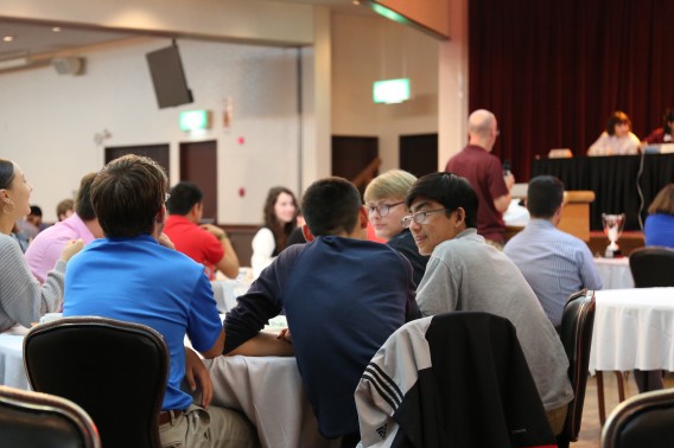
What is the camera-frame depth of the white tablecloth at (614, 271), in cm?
736.1
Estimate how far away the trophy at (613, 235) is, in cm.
770.7
